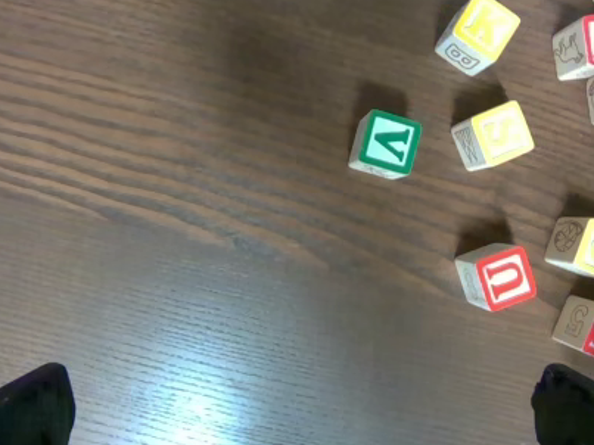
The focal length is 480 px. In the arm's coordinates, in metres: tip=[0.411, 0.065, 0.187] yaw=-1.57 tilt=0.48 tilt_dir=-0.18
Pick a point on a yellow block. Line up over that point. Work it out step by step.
Yellow block: pixel (488, 24)
Spot straight below the gripper: (267, 285)
Error right in the picture ≈ 0.120 m
Error up in the picture ≈ 0.150 m
Picture right, in the arm's axes = (cos(yaw), sin(yaw)) = (cos(-1.57), sin(-1.57)) = (0.001, -1.000)
Picture up, in the arm's axes = (-sin(yaw), cos(yaw)) = (1.000, 0.001)
Move = error right × picture right + error up × picture up = 0.120 × (0.001, -1.000) + 0.150 × (1.000, 0.001) = (0.150, -0.120) m
Goal = tip + move = (0.411, 0.065) + (0.150, -0.120) = (0.561, -0.055) m
Length of the move = √(0.150² + (-0.120)²) = 0.192 m
Lined up already (within 0.02 m)? 0.192 ≥ 0.02, so no
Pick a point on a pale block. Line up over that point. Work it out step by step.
Pale block: pixel (386, 142)
Spot straight below the gripper: (267, 285)
Error right in the picture ≈ 0.063 m
Error up in the picture ≈ 0.082 m
Picture right, in the arm's axes = (cos(yaw), sin(yaw)) = (cos(-1.57), sin(-1.57)) = (0.001, -1.000)
Picture up, in the arm's axes = (-sin(yaw), cos(yaw)) = (1.000, 0.001)
Move = error right × picture right + error up × picture up = 0.063 × (0.001, -1.000) + 0.082 × (1.000, 0.001) = (0.082, -0.063) m
Goal = tip + move = (0.411, 0.065) + (0.082, -0.063) = (0.493, 0.002) m
Length of the move = √(0.082² + (-0.063)²) = 0.103 m
Lined up already (within 0.02 m)? 0.103 ≥ 0.02, so no
